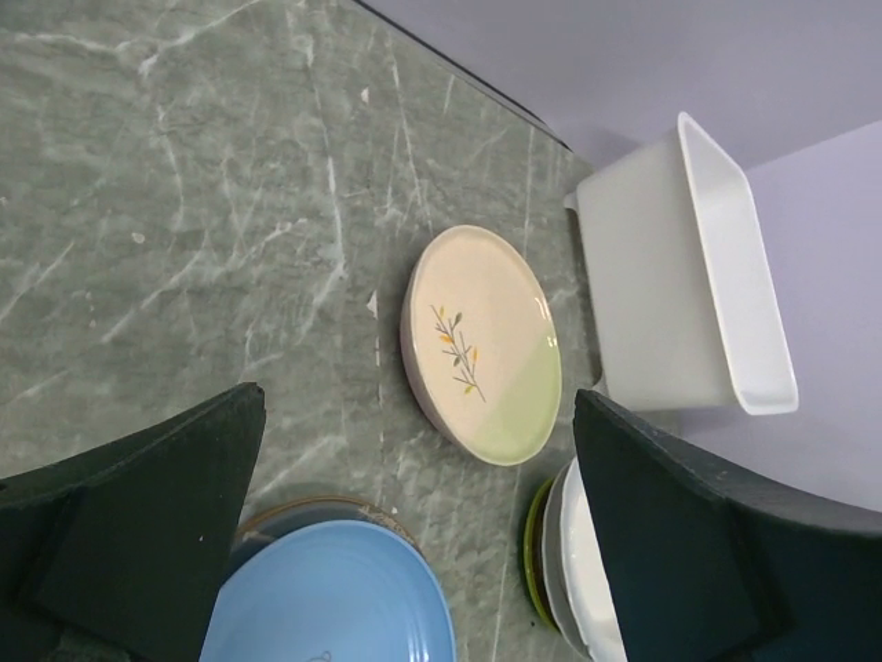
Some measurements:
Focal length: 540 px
How much does the wrist need to advance for the fingertips to be even with the cream plate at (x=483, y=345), in mm? Leave out the unit.

207

Side of the cream plate with respect to the end effector: left or right?

right

